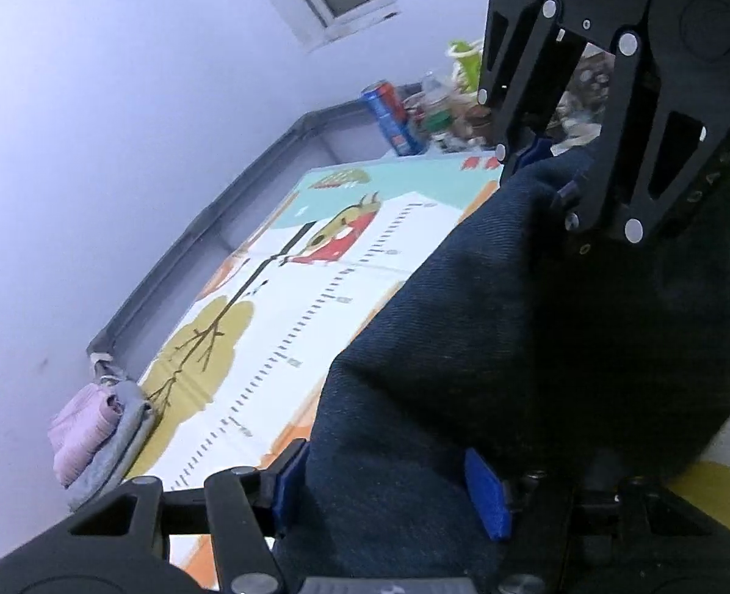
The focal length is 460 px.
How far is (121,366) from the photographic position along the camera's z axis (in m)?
1.758

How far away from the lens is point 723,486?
0.231m

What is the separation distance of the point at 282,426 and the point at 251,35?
200.8cm

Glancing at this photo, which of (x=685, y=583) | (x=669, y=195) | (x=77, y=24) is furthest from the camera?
(x=77, y=24)

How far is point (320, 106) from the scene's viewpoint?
6.981 feet

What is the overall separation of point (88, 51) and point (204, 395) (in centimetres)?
176.9

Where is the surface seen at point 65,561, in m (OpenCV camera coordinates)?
(-0.048, 0.040, 0.051)

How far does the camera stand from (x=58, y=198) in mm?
1555

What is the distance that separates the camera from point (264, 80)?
80.90 inches

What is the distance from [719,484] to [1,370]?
2175mm

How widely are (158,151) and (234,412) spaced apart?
63.89 inches

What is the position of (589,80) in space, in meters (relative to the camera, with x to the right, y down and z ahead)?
(0.345, -0.350, 0.598)

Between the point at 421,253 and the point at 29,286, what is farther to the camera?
the point at 29,286

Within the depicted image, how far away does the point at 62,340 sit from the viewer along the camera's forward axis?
1641 mm

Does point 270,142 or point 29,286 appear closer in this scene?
point 29,286

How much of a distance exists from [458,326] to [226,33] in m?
2.294

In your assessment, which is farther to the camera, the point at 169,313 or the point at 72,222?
the point at 169,313

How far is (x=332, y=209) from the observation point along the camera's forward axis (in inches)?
36.26

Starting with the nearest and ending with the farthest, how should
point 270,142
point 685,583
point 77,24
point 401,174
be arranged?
point 685,583, point 401,174, point 77,24, point 270,142

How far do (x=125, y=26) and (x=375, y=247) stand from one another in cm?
180.9

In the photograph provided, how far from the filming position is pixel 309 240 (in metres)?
0.871

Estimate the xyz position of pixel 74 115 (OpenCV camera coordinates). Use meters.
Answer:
(-1.227, -0.788, 1.533)

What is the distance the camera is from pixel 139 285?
6.007ft
